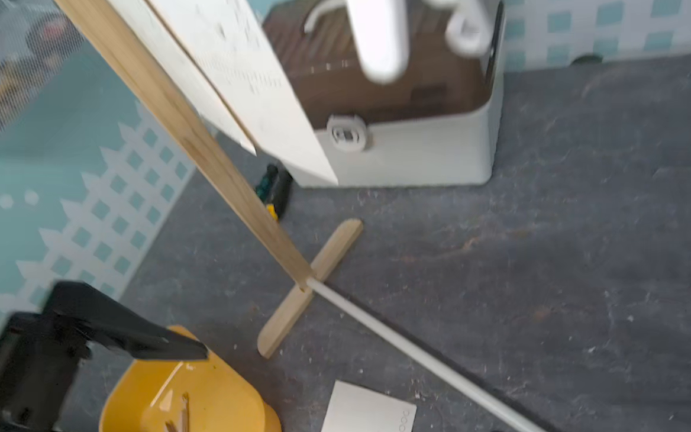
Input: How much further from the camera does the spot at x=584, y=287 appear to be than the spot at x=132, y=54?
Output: 14.9 cm.
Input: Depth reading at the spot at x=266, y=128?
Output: 23.5 cm.
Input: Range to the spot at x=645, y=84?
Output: 55.4 cm.
